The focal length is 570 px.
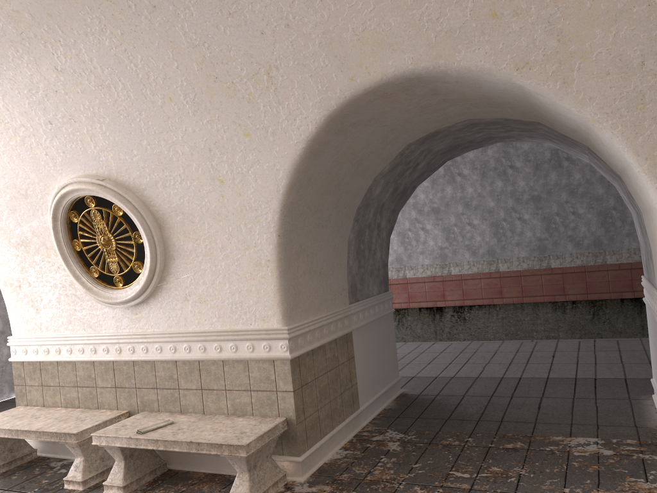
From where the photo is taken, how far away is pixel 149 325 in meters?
5.13

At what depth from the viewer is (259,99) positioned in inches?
154

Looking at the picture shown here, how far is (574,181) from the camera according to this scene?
10.7 m

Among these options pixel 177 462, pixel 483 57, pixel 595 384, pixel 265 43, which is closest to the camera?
pixel 483 57

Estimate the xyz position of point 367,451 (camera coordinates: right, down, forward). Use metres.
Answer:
(0.34, 1.81, 5.03)

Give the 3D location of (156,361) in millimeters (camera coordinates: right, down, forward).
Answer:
(-1543, 1035, 5114)

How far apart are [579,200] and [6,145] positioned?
9.64 metres

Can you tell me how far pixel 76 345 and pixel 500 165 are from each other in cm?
832

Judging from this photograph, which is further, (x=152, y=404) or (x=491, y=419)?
(x=491, y=419)

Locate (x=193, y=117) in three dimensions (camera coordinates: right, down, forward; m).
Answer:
(-0.99, -0.95, 4.16)

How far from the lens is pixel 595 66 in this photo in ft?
10.3

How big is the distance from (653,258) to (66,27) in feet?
15.3

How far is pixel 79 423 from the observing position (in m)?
4.99

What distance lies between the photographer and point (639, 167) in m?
3.32

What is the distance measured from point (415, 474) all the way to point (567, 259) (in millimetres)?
8002

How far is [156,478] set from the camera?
4.89 m

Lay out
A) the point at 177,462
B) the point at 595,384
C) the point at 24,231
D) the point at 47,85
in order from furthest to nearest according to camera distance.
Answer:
the point at 595,384, the point at 24,231, the point at 177,462, the point at 47,85

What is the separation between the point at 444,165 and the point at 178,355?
7707mm

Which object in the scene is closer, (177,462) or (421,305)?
(177,462)

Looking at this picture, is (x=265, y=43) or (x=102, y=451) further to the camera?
(x=102, y=451)

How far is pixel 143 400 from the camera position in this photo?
17.1 ft

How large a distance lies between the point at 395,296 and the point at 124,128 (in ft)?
29.9

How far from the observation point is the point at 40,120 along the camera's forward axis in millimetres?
4596
